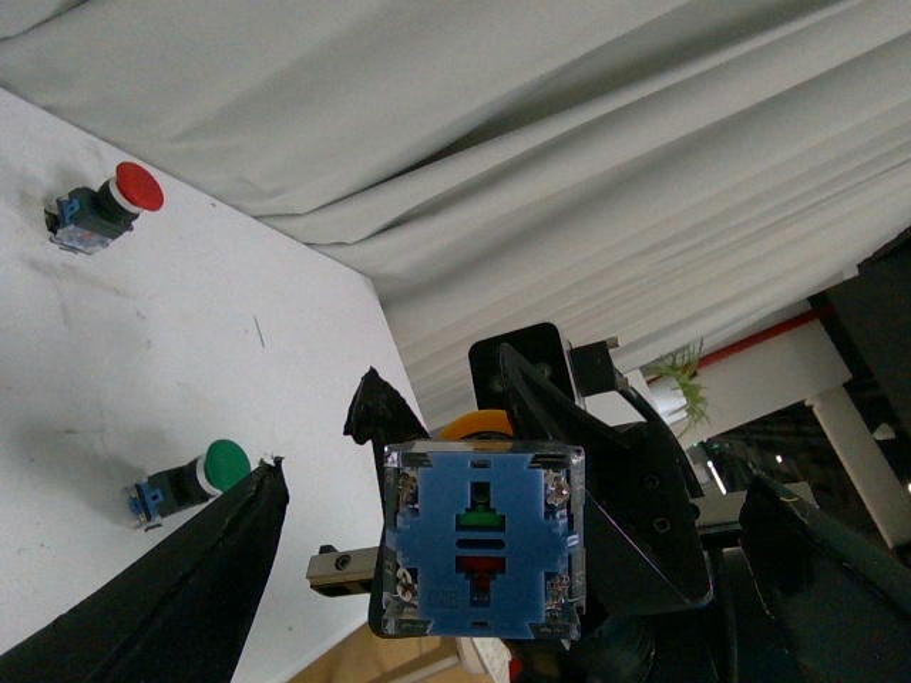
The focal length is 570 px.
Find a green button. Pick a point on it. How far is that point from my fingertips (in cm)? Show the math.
Where the fingertips would meet: at (506, 468), depth ≈ 10.2 cm
Green button: at (225, 466), depth ≈ 36.5 cm
Forward = object depth - fingertip depth = 36.5 - 10.2 = 26.3 cm
Right of the fingertips ≈ -15.8 cm
Down from the fingertips ≈ 5.4 cm
Distance = √(forward² + right² + down²) = √(26.3² + (-15.8)² + 5.4²) = 31.2 cm
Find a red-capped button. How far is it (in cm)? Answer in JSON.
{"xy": [137, 185], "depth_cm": 39.8}
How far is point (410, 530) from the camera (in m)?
0.089
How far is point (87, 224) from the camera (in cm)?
39.9
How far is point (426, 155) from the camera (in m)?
0.671
